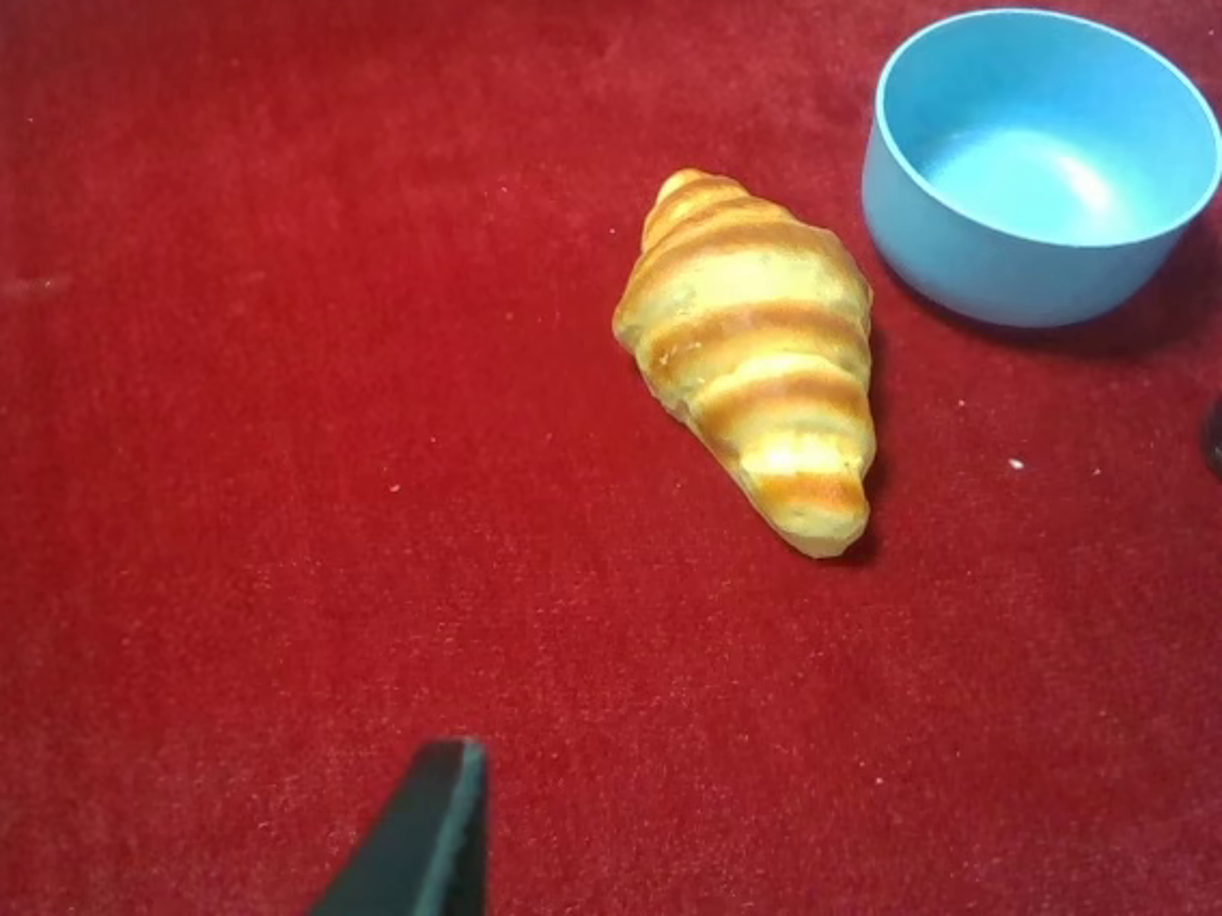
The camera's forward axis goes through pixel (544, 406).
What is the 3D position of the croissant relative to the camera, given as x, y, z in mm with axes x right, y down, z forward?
61, -13, 378
